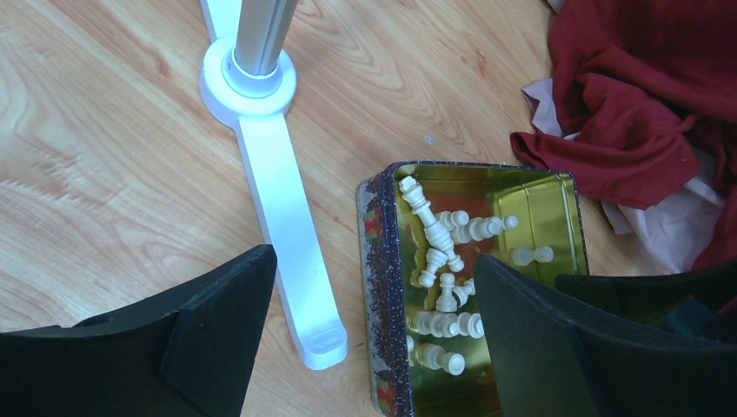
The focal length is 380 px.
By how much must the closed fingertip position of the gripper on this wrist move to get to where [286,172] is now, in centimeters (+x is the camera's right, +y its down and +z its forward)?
(-5.6, -4.4, 8.9)

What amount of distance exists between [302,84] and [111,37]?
11.8cm

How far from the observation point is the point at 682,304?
15.7 cm

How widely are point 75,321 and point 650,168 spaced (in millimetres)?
427

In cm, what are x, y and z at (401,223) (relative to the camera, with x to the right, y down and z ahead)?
(2.0, 0.9, 28.7)

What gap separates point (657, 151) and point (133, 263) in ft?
1.30

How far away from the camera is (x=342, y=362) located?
0.25 metres

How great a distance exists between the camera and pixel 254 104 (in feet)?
0.75

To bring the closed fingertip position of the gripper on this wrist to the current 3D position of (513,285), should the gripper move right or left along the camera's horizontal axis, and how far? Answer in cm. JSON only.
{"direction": "right", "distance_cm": 4.0}

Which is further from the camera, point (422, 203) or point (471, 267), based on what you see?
point (471, 267)

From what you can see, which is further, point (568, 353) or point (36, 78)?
point (36, 78)

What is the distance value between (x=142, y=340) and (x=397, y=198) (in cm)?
23.2

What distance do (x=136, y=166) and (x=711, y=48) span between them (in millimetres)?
477

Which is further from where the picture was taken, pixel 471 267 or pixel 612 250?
pixel 612 250

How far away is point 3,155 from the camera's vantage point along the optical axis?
0.643 ft

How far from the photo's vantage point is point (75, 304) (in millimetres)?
198

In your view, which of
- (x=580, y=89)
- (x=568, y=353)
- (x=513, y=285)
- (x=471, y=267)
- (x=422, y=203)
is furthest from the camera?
(x=580, y=89)

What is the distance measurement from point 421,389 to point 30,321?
237mm

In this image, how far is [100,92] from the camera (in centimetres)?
21.9

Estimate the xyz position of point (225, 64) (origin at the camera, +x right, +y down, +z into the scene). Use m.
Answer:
(-0.089, -0.087, 0.221)

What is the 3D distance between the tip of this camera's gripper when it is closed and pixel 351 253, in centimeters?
12.2

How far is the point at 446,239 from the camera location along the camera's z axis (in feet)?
0.91

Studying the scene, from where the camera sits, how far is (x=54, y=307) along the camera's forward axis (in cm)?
19.4

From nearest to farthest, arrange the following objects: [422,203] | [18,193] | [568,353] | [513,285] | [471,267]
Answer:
[568,353] → [513,285] → [18,193] → [422,203] → [471,267]

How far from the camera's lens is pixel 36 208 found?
19.8 centimetres

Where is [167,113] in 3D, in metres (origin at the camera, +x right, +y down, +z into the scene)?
(-0.130, -0.062, 0.233)

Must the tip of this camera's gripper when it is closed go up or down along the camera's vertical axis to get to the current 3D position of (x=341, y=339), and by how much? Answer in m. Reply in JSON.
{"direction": "down", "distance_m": 0.059}
